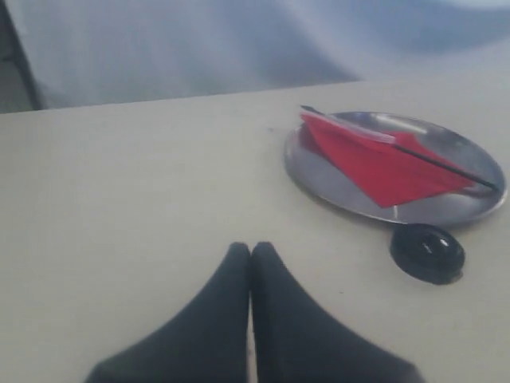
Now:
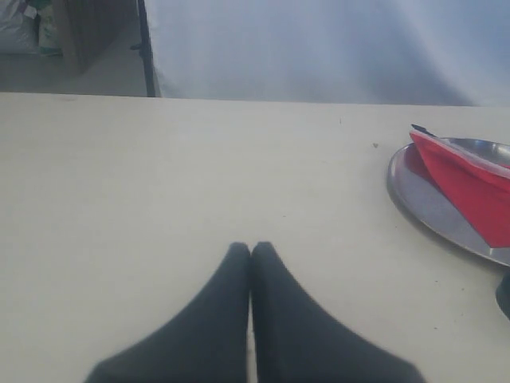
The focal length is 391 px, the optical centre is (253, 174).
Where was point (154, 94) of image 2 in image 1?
[39, 106]
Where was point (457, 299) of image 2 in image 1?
[356, 261]
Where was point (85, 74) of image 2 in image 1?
out of view
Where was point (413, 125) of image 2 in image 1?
[301, 106]
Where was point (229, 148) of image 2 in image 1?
[124, 154]
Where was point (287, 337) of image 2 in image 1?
on the gripper
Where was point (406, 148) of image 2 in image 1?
[299, 128]
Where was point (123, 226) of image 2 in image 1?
[7, 257]
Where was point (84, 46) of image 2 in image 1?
out of view
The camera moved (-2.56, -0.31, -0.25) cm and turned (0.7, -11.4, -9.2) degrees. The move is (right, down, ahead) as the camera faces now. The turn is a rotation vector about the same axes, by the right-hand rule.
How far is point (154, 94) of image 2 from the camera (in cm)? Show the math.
Match in image 1: (39, 106)
Lens distortion: small
Without the rotation = (39, 106) rotated by (-0.7, 11.4, 9.2) degrees = (143, 91)
Shift in x = 143 - 154 = -11 px
Pixels from centre = 143 - 253 = -110 px
Depth = (focal length * move right - pixels from centre * move ahead) / shift = (391 * (-2.56) - (-110) * (-0.25)) / (-11) = (-1000.96 - 27.5) / (-11) = -1028.46 / (-11) = 93.5 cm
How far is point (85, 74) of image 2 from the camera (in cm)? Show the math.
Match in image 1: out of view, so can't triangulate
Estimated depth: about 191.2 cm
